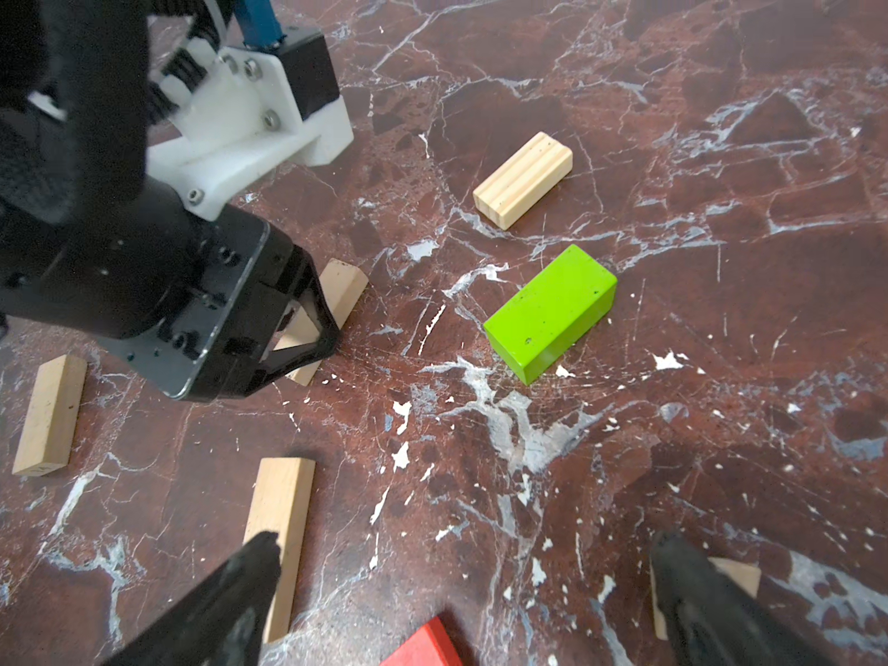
Q1. If the picture were flipped upside down, would the grooved tan block seen at (521, 181) be above the lime-green bar?
[a] yes
[b] no
A1. [b]

Q2. From the camera's view, which side of the gripper, right or left, is the same side the lime-green bar is on?
[a] right
[b] left
A2. [a]

